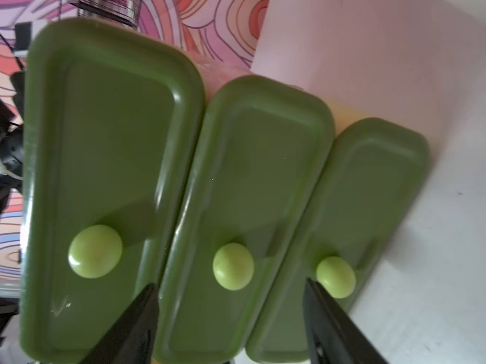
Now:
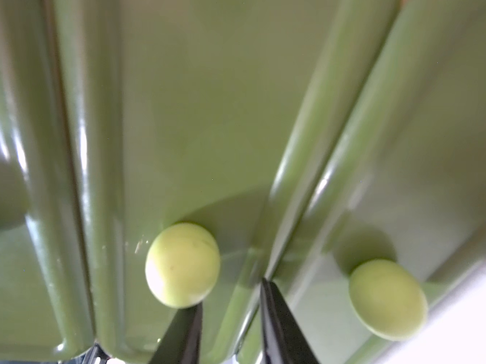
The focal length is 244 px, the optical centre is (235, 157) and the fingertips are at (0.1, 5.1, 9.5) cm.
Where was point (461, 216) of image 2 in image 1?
[365, 231]
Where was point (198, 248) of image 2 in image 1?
[240, 254]
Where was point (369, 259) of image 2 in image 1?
[328, 256]
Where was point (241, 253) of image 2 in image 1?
[260, 262]
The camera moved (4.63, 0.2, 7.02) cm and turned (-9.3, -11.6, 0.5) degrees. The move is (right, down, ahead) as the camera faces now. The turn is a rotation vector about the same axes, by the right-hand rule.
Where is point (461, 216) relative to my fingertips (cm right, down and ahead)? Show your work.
Same point in image 1: (365, 231)
Lens distortion: small
Without the rotation = (365, 231) rotated by (9.3, 11.6, -0.5) degrees = (431, 195)
Shift in x = 431 − 461 = -30 px
Pixels from centre = 431 − 235 = 196 px
Depth = (focal length × move right − pixels from centre × move ahead) / shift = (244 × 4.63 − 196 × 7.02) / (-30) = (1129.72 − 1375.92) / (-30) = -246.2 / (-30) = 8.2 cm
Right of the camera = (x − centre x) × depth / focal length = (461 − 235) × 8.2 / 244 = 7.6 cm
Down from the camera = (y − centre y) × depth / focal length = (216 − 157) × 8.2 / 244 = 2.0 cm
From the fingertips = (right, down, depth) − fingertips = (7.6, 2.0, 8.2) − (0.1, 5.1, 9.5) = (7.5, -3.1, -1.3) cm
Between the fingers? no
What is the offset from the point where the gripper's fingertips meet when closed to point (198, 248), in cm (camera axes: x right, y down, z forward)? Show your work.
Same point in image 1: (240, 254)
Lens distortion: small
Without the rotation = (240, 254) rotated by (9.3, 11.6, -0.5) degrees = (290, 212)
Shift in x = 290 − 198 = 92 px
Pixels from centre = 290 − 235 = 55 px
Depth = (focal length × move right − pixels from centre × move ahead) / shift = (244 × 4.63 − 55 × 7.02) / 92 = (1129.72 − 386.1) / 92 = 743.62 / 92 = 8.1 cm
Right of the camera ≈ -1.2 cm
Down from the camera ≈ 2.8 cm
From the fingertips = (right, down, depth) − fingertips = (-1.2, 2.8, 8.1) − (0.1, 5.1, 9.5) = (-1.3, -2.3, -1.4) cm
Between the fingers? no
